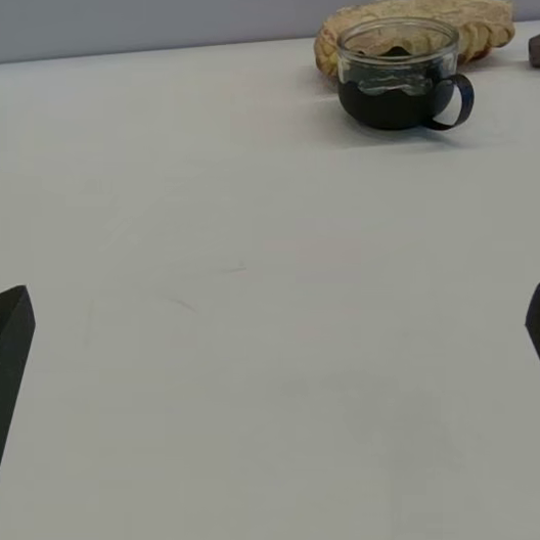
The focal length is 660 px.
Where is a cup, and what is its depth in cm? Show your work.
Position in the image: (400, 77)
Edges: (339, 74), (459, 74)
Apparent size = 459 - 339 = 120 px
True size ≈ 7.4 cm
Depth = focal length · true size / apparent size = 660 · 7.4 / 120 = 40.7 cm
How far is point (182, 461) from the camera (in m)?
0.24
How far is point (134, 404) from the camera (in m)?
0.27
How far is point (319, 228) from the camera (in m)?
0.35
